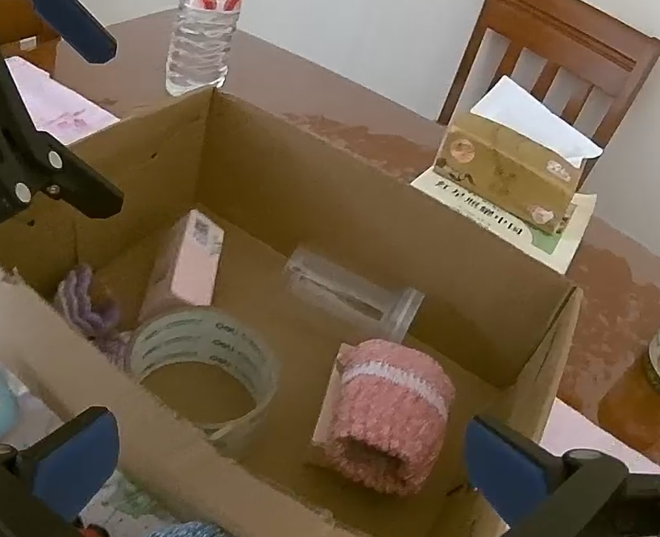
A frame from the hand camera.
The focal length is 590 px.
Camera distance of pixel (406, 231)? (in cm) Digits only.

38.4

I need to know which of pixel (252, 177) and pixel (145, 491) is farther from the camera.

pixel (252, 177)

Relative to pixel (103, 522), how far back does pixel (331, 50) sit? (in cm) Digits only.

117.5

